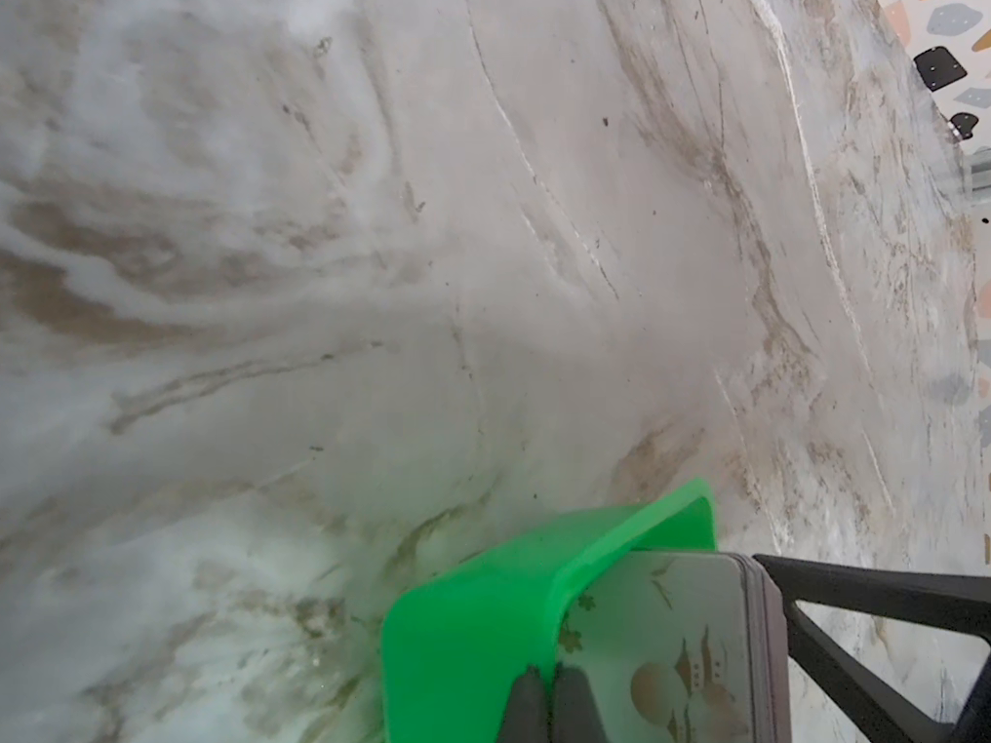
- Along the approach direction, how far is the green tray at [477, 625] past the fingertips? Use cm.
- 1.2 cm
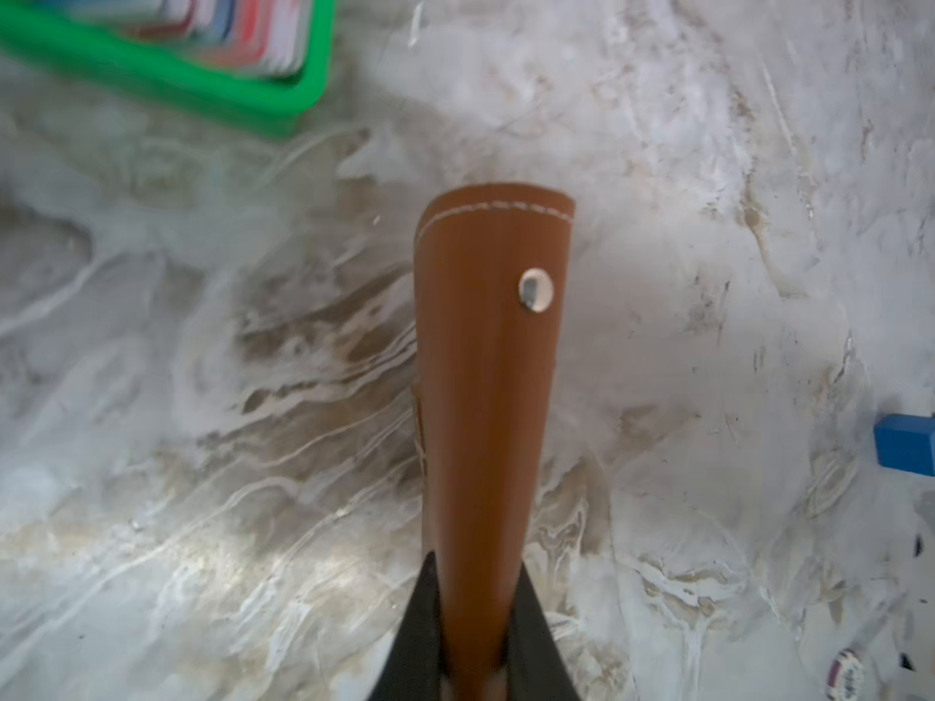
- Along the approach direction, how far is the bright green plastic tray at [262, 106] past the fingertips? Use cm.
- 5.5 cm
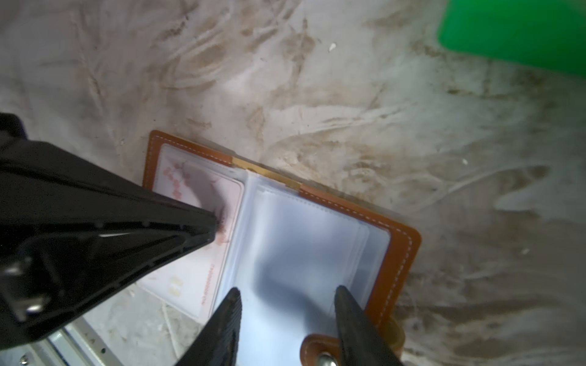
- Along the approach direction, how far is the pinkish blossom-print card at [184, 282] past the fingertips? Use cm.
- 3.2 cm
